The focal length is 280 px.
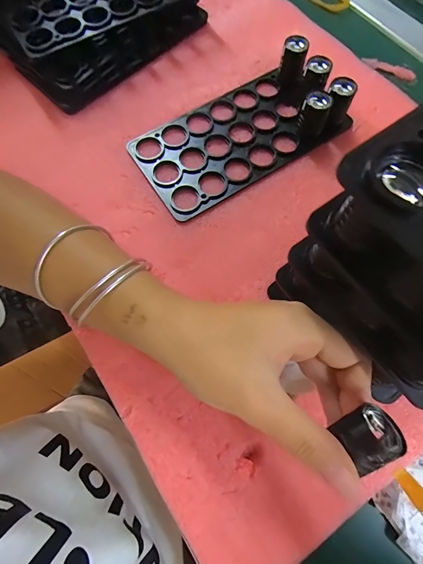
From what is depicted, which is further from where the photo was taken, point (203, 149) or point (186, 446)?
point (203, 149)

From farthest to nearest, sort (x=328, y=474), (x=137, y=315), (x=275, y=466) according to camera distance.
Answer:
(x=275, y=466) > (x=137, y=315) > (x=328, y=474)

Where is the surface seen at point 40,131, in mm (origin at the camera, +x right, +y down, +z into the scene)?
(-175, -154, 290)

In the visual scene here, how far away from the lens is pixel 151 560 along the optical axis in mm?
259

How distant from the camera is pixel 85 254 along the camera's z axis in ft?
0.624

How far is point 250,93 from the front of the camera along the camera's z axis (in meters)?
0.279

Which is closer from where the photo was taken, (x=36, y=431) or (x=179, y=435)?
(x=179, y=435)

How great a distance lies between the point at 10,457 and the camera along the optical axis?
0.229 metres

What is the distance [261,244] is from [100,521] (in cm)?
26.7

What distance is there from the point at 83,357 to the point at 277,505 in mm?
652

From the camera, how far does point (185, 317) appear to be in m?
0.150

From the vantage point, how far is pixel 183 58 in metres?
0.295

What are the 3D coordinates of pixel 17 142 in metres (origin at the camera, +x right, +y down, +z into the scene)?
(-0.192, -0.138, 0.280)

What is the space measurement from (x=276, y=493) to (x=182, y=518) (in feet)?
0.199

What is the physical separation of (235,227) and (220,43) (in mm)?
223

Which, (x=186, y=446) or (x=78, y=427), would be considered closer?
(x=186, y=446)

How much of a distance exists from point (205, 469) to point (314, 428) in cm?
9.5

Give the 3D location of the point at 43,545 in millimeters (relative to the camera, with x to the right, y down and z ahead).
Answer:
(-108, 169, 181)

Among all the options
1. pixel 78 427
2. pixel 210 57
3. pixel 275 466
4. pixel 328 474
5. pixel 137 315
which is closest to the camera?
pixel 328 474

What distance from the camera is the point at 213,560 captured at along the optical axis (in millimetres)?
167

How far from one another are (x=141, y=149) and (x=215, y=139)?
6.9 cm

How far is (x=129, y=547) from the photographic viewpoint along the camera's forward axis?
0.240 meters

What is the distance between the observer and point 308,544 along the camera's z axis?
0.556 feet
